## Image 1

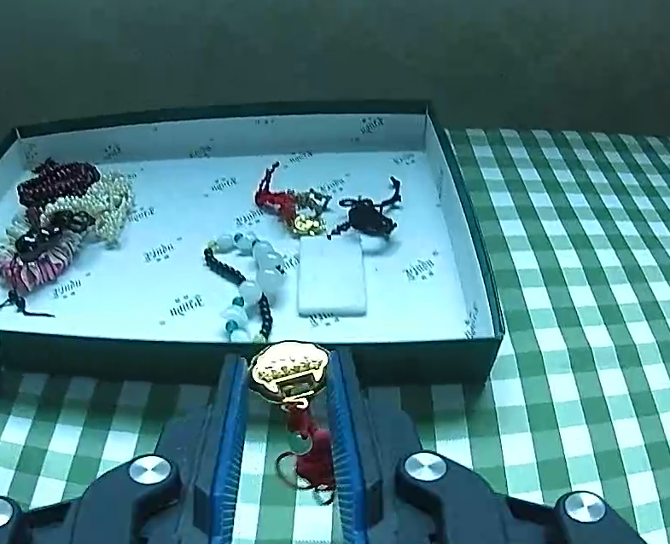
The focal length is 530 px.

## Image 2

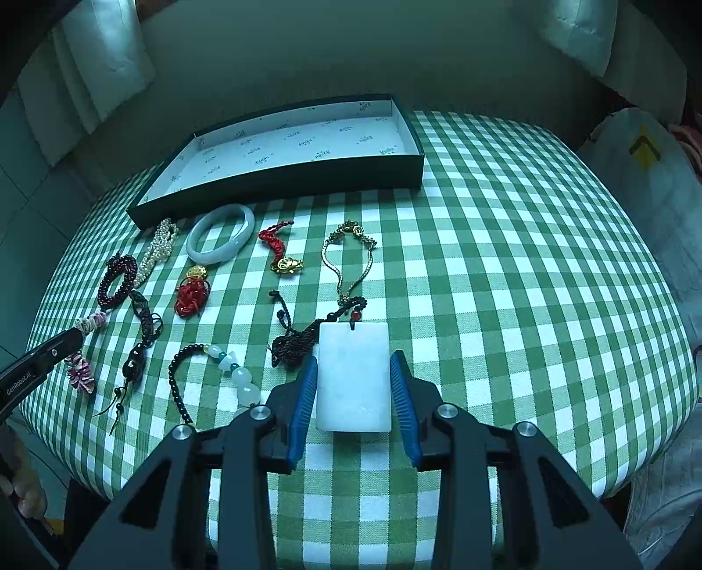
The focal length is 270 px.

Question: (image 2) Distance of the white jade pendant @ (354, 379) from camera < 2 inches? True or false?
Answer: false

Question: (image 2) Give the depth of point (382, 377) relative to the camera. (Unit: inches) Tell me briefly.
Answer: Point (382, 377) sits 4.8 inches from the camera.

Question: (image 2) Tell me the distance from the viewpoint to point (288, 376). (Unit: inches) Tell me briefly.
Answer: Point (288, 376) sits 5.8 inches from the camera.

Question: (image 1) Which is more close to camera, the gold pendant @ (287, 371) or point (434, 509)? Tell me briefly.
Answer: Of the gold pendant @ (287, 371) and point (434, 509), the lower depth value goes to point (434, 509).

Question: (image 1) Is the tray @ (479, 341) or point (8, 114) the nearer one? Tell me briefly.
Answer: Measured from the camera, the closer of the tray @ (479, 341) and point (8, 114) is the tray @ (479, 341).

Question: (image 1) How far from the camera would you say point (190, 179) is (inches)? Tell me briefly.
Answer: In camera coordinates, point (190, 179) has a depth of 13.8 inches.

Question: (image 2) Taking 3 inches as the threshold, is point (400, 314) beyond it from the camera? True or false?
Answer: true

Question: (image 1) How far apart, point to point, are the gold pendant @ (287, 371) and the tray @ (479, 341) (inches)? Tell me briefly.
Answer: The segment joining the gold pendant @ (287, 371) and the tray @ (479, 341) has a length of 4.2 inches.

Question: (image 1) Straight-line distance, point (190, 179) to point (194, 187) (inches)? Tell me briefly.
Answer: Straight-line distance, point (190, 179) to point (194, 187): 0.4 inches.

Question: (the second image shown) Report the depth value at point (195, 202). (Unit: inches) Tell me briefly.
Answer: The camera is separated from point (195, 202) by 9.0 inches.

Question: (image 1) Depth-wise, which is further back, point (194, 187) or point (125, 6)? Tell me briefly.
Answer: Checking point (194, 187) against point (125, 6), the farther from the camera turns out to be point (125, 6).

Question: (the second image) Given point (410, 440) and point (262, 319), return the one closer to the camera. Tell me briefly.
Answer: Comparing point (410, 440) with point (262, 319), the nearer to the camera is point (410, 440).

